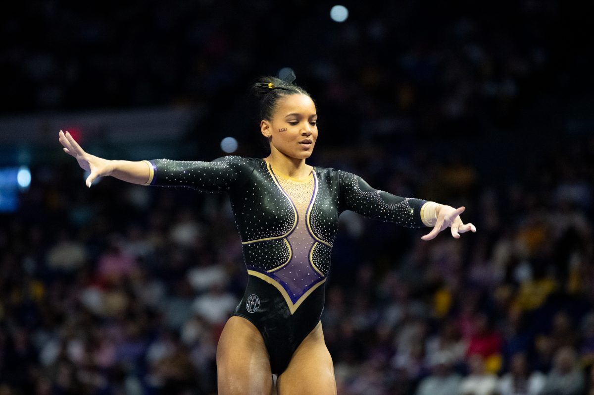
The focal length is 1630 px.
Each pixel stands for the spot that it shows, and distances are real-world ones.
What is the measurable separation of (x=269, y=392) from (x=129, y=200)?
18168 millimetres

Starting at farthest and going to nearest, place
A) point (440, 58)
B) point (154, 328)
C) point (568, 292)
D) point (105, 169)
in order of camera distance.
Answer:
point (440, 58), point (154, 328), point (568, 292), point (105, 169)

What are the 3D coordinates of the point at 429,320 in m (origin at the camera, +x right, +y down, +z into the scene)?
(1.56, 1.45, 19.25)

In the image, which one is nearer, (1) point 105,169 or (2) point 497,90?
(1) point 105,169

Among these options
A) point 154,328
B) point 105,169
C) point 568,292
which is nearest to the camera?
point 105,169

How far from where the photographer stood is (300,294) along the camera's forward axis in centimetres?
862

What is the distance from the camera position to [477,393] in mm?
16500

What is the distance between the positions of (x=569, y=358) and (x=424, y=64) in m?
10.6

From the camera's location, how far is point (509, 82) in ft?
78.5

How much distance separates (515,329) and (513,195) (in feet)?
12.4

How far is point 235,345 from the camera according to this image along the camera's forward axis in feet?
27.6

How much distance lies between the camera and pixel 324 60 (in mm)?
28094

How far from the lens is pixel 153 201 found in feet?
85.8

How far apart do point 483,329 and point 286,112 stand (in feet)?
30.6

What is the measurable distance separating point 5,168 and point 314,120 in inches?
809

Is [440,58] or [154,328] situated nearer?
[154,328]

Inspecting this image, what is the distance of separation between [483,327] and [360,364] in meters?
1.97

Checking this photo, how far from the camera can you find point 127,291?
22312 millimetres

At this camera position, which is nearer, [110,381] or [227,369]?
[227,369]

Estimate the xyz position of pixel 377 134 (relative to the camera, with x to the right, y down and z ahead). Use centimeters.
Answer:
(121, -96, 2458)

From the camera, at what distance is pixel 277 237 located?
8617mm

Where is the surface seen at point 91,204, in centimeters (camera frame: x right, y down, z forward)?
(-338, 11, 2686)

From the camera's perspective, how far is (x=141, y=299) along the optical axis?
22.1 metres
